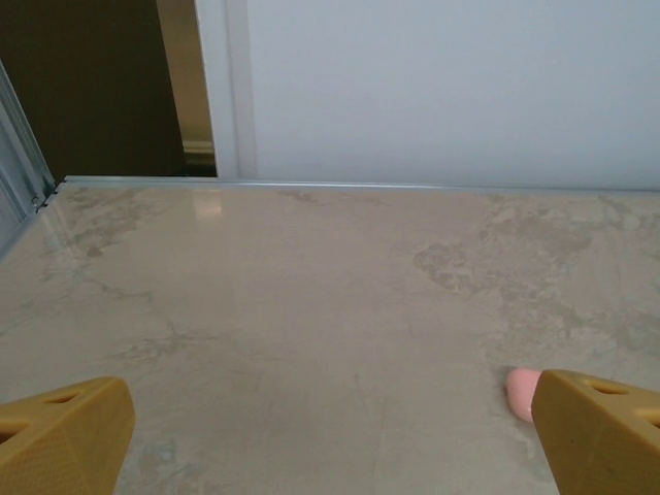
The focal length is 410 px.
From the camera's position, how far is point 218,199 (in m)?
0.535

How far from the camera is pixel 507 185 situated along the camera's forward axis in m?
0.701

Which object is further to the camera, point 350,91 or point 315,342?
point 350,91

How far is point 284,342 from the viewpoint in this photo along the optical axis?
0.369 metres

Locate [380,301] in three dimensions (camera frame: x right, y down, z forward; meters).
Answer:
(0.055, 0.056, 0.414)

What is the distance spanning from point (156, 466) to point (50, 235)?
31.4cm

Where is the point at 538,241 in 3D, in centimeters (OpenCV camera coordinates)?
(26.7, -0.7, 50.6)

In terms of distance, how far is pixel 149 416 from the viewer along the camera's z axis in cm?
31.0

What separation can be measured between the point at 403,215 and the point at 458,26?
0.854 ft

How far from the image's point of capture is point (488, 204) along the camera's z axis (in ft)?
1.849

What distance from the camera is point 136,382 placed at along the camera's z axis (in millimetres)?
331

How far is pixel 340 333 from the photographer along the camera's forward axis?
381 mm

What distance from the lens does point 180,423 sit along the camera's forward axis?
30.7cm

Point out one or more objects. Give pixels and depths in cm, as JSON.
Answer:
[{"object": "small pink rounded plastic case", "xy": [519, 390], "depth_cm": 32.6}]

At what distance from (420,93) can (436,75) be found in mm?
32

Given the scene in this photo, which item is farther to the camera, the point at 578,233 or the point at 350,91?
the point at 350,91

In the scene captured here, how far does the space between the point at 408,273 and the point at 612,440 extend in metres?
0.382

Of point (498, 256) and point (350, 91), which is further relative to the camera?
point (350, 91)
